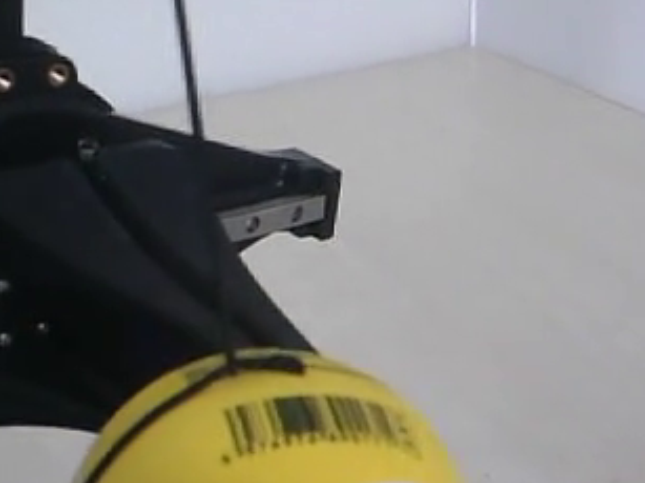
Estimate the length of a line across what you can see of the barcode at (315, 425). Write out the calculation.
Real size ≈ 2.2 cm
Endpoints: (230, 427), (406, 423)
Size in pixels = √((406 − 230)² + (427 − 423)²) = 176 px
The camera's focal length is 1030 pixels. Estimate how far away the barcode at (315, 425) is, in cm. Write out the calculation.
Distance from the camera = focal length × real size ÷ size in pixels = 1030 × 2.2 ÷ 176 = 12.9 cm
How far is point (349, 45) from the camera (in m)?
0.929
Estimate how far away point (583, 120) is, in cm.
83.4
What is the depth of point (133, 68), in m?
0.848
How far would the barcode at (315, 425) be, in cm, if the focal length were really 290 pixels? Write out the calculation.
Distance from the camera = focal length × real size ÷ size in pixels = 290 × 2.2 ÷ 176 = 3.6 cm
